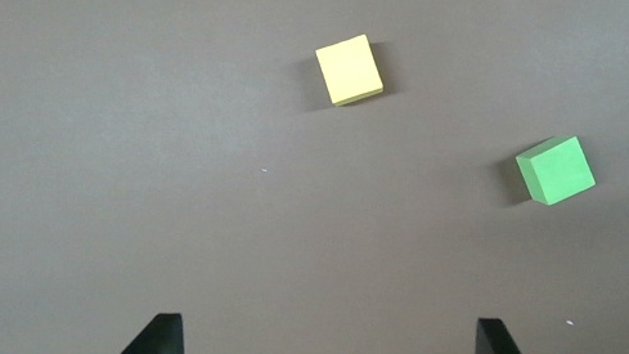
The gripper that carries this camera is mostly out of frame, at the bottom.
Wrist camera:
How far must the jaws travel forward to reach the level of the yellow block at pixel (347, 62)?
A: 20.6 cm B: 41.4 cm C: 166.4 cm D: 83.0 cm
=> B
In the gripper frame, how far must I translate up or down so I'm aligned with the yellow block at pixel (347, 62)?
A: 13.1 cm up B: 13.1 cm down
=> A
